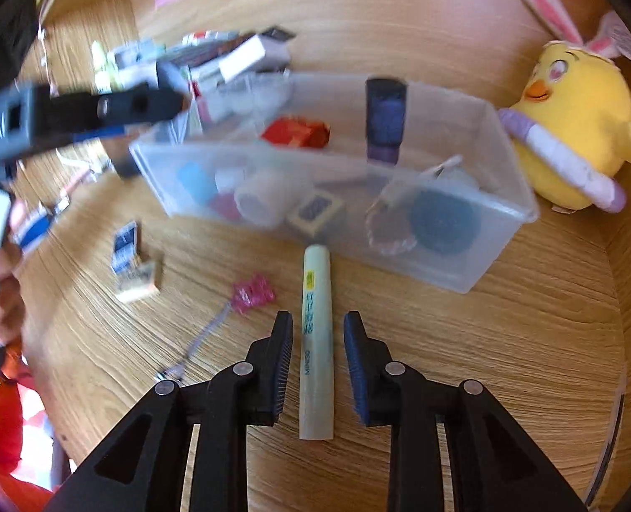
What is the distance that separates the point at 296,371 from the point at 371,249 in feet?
0.260

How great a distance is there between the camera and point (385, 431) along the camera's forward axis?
10.0 centimetres

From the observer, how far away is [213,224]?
198mm

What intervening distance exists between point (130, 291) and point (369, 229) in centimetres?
16.7

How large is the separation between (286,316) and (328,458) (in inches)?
2.90

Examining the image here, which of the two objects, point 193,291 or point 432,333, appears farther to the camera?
point 193,291

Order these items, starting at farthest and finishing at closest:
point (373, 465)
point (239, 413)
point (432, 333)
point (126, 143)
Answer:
point (126, 143) → point (432, 333) → point (373, 465) → point (239, 413)

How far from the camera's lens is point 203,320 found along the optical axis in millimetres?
146

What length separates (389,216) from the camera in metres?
0.118

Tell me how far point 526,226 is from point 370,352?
0.190 m

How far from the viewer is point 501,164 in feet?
0.400

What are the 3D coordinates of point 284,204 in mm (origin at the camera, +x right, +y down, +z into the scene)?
(-17, -29, 144)

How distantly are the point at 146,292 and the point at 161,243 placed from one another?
54 millimetres

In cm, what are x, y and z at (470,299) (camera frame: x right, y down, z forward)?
(9.6, 2.7, 13.7)

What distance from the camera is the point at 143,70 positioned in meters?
0.213

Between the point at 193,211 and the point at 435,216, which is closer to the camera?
the point at 435,216

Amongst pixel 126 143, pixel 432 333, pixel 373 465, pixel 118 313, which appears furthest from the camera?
pixel 126 143

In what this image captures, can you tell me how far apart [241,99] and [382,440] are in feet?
1.057

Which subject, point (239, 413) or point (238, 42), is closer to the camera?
point (239, 413)

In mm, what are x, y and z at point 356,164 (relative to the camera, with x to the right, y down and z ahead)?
(17, -38, 102)

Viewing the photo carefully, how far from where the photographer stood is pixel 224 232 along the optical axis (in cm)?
19.0

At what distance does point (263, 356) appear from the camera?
0.085m

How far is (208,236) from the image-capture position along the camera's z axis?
19.0cm
